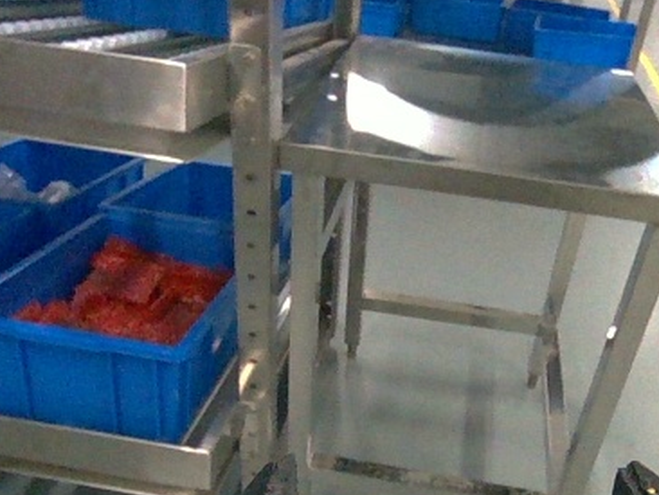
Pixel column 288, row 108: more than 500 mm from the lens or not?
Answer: yes
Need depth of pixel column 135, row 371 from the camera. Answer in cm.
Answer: 103.2 cm
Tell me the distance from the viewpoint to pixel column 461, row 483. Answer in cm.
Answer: 123.1 cm
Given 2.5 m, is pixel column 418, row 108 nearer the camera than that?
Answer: yes
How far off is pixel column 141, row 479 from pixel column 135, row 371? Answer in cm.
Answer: 17.9 cm
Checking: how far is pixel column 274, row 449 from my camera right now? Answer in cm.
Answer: 121.7 cm
